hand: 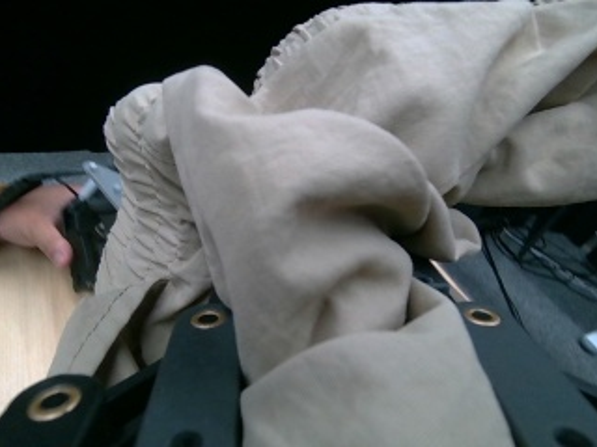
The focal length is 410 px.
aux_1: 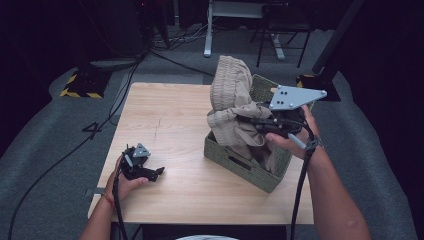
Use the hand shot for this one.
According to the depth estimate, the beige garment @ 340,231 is 7.8 cm from the camera.
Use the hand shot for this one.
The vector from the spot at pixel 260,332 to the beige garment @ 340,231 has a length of 2.4 cm.
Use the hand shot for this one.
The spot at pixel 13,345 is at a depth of 37.3 cm.
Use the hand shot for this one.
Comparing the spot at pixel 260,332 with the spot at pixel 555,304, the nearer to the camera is the spot at pixel 260,332.
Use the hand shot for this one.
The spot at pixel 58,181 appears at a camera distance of 43.8 cm.
